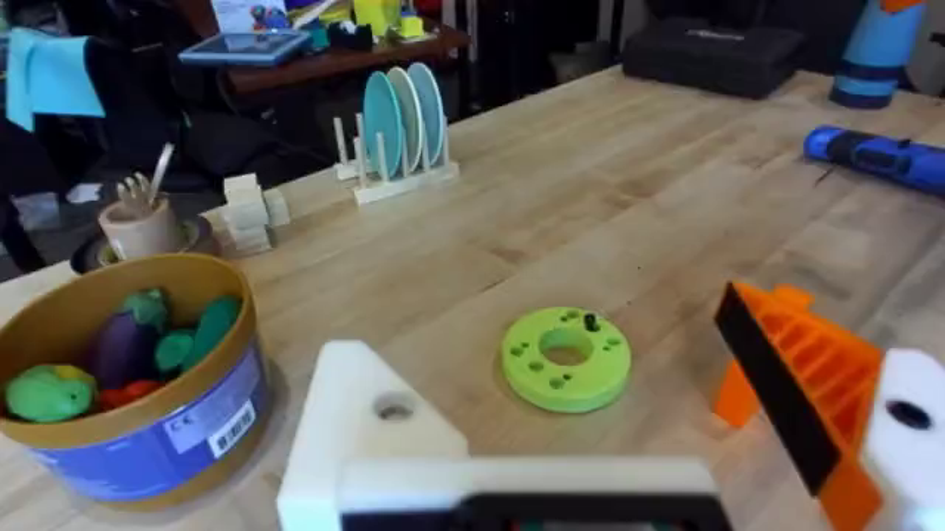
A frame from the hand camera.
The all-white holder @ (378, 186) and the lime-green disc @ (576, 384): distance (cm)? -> Best guess: 34.2 cm.
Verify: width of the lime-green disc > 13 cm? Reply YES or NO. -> NO
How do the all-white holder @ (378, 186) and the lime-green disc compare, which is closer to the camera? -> The lime-green disc is closer.
